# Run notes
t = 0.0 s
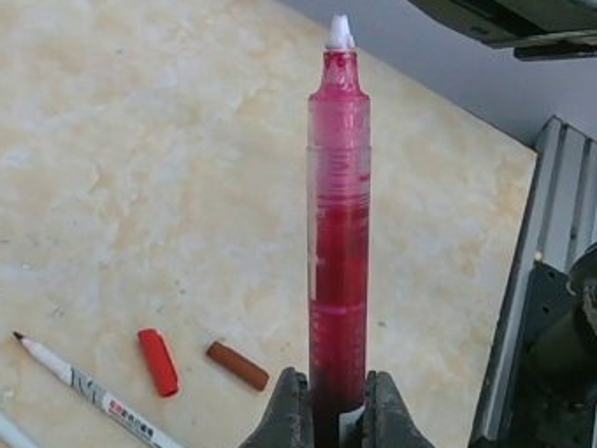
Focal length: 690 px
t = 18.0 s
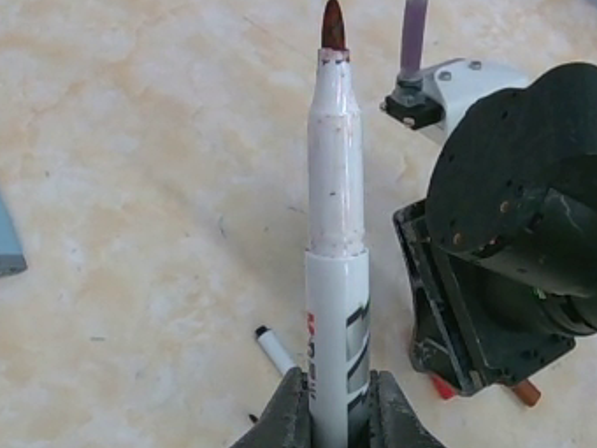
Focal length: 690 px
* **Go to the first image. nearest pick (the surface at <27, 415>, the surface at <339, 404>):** the surface at <339, 404>
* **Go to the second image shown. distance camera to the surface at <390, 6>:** 22.5 in
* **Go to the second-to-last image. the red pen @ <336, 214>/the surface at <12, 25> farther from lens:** the surface at <12, 25>
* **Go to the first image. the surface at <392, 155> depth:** 23.4 in
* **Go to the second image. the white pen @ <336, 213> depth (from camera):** 4.0 in
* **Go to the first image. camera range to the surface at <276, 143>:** 21.9 in
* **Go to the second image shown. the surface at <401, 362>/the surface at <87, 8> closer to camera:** the surface at <401, 362>
